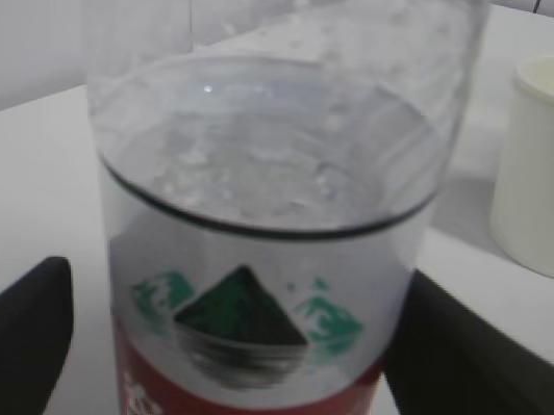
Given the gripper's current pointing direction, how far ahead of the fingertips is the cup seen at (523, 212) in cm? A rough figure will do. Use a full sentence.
Along the gripper's pointing direction, the cup seen at (523, 212) lies ahead of the fingertips by 11 cm.

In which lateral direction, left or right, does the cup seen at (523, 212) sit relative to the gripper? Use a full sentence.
Relative to my fingers, the cup seen at (523, 212) is on my right.

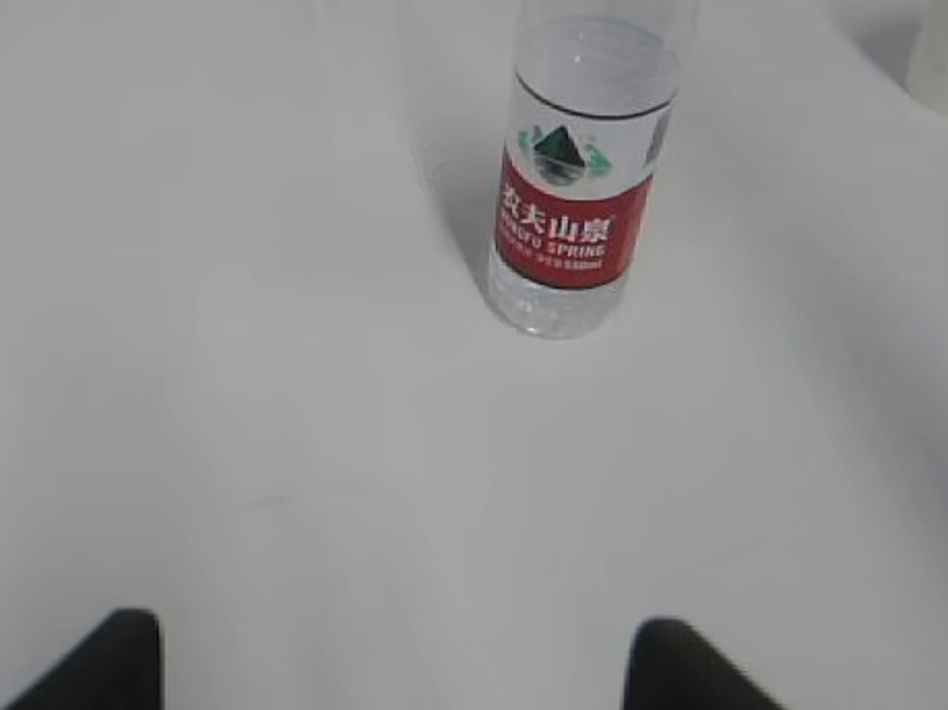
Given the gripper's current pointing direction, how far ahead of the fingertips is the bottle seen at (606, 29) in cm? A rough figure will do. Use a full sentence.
Along the gripper's pointing direction, the bottle lies ahead of the fingertips by 26 cm.

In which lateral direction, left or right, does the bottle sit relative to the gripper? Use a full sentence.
Relative to my fingers, the bottle is on my right.

